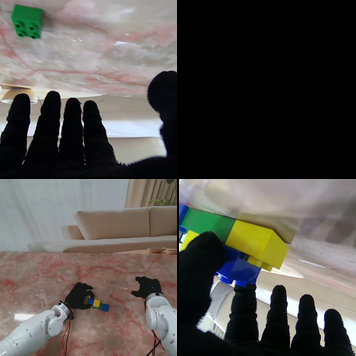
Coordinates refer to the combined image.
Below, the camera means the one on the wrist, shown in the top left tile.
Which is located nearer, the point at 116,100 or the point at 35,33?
the point at 35,33

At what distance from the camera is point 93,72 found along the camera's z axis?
318mm

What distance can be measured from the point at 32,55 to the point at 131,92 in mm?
324

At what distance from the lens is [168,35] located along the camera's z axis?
7.43 inches

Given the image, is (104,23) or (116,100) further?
(116,100)

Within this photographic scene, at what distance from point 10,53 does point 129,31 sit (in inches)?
8.62

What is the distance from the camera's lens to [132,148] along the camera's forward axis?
1.524ft

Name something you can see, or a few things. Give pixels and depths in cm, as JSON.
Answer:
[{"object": "spare green brick", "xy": [27, 21], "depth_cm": 14.6}]

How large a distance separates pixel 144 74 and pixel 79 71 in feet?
0.473

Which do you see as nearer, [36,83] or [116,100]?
[36,83]

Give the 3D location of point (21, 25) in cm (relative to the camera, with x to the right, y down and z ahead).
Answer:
(-8.1, -7.6, 15.1)

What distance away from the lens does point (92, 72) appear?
315 millimetres

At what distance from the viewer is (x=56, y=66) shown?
299 mm

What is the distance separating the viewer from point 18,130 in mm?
90

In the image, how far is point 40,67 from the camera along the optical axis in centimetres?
30.7

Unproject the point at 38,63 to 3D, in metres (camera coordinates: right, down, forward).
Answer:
(-0.110, -0.056, 0.284)

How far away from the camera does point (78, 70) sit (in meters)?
0.313

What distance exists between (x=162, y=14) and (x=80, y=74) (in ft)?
0.690
